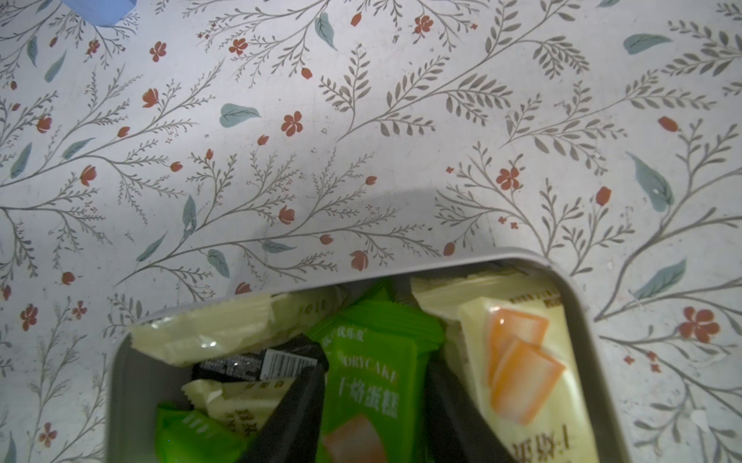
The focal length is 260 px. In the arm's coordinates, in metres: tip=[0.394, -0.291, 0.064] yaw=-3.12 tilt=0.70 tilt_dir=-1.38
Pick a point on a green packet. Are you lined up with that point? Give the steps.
Green packet: pixel (371, 405)
Going straight down, the gripper lands at: (370, 378)
Error right in the image ≈ 0.002 m
Error up in the image ≈ -0.004 m
Image right, in the arm's axes = (cos(yaw), sin(yaw)) = (cos(-3.12), sin(-3.12)) = (-1.000, -0.022)
Image up, in the arm's axes = (-sin(yaw), cos(yaw)) = (0.022, -1.000)
Move = error right × image right + error up × image up = 0.002 × (-1.000, -0.022) + (-0.004) × (0.022, -1.000) = (-0.002, 0.004) m
Goal = tip + move = (0.394, -0.291) + (-0.002, 0.004) = (0.392, -0.287) m
Length of the move = √((-0.002)² + 0.004²) = 0.004 m
Lined up (within 0.02 m)? 0.004 < 0.02, so yes
